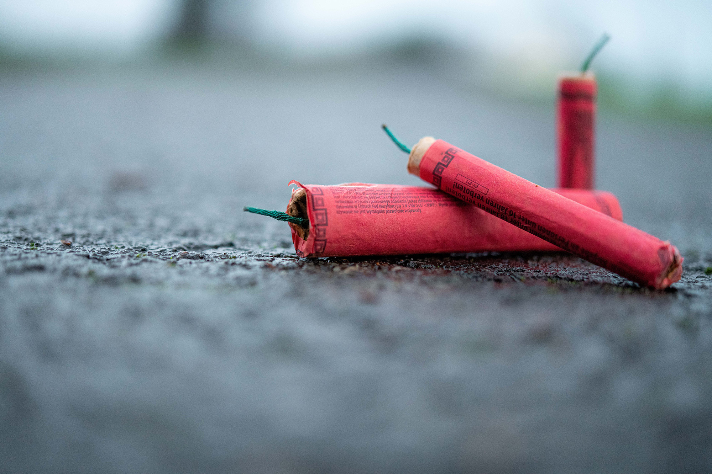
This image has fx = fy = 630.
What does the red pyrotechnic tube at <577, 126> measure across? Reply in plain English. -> The red pyrotechnic tube at <577, 126>: about 0.009 m.
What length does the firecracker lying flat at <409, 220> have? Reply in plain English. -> 0.065 m end to end.
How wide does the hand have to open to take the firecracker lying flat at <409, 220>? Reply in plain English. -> Best guess: 0.013 m.
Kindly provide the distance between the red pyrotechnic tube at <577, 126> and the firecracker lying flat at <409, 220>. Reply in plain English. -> I'd say 0.061 m.
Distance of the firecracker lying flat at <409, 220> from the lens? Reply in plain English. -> The depth is 0.124 m.
